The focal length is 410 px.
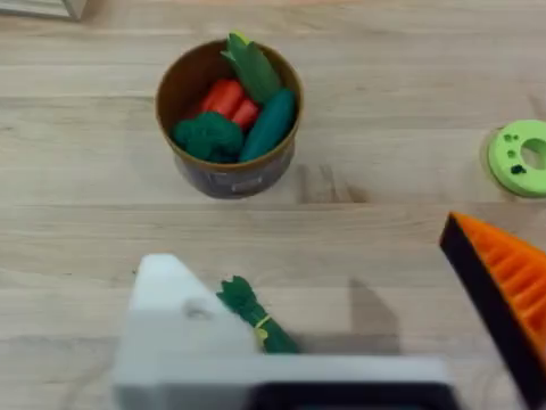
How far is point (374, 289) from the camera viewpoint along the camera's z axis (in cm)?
43.0

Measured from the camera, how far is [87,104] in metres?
0.485

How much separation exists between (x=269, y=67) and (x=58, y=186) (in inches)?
10.42

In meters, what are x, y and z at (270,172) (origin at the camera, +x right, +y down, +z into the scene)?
(-0.003, -0.032, 0.416)

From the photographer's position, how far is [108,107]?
0.485 meters

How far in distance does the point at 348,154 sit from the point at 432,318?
0.194 m

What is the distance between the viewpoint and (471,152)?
0.487 m

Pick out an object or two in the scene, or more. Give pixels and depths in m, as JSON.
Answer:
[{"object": "small dark green vegetable", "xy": [256, 313], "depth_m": 0.402}, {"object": "bucket", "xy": [229, 114], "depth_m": 0.424}]

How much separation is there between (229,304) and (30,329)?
202 mm

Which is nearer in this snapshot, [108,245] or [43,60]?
[108,245]

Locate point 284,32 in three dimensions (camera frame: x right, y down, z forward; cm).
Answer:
(1.5, -21.9, 53.1)

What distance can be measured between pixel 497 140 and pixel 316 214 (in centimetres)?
21.6

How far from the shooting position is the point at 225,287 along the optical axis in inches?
16.44

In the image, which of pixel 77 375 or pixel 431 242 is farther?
pixel 431 242

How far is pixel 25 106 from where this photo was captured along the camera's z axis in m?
0.481

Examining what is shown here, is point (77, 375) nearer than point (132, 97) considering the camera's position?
Yes

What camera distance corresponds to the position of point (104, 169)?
18.07 inches

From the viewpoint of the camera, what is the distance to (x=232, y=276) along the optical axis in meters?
0.427
